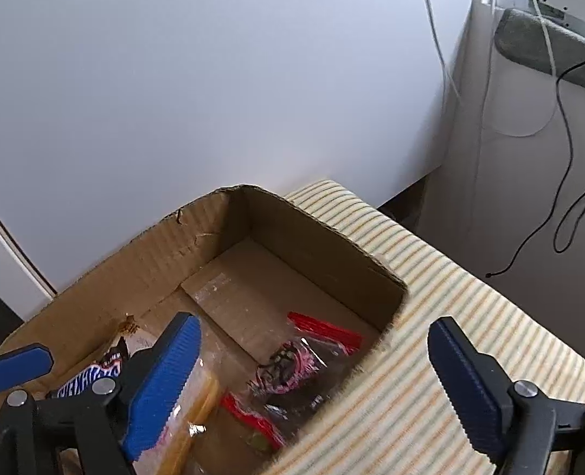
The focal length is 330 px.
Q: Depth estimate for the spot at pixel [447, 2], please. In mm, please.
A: 328
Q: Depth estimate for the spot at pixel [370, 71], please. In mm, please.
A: 332
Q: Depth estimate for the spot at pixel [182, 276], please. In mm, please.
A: 265
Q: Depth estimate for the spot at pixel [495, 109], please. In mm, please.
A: 431
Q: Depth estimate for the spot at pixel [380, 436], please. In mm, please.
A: 180
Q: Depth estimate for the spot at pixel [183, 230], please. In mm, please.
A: 254
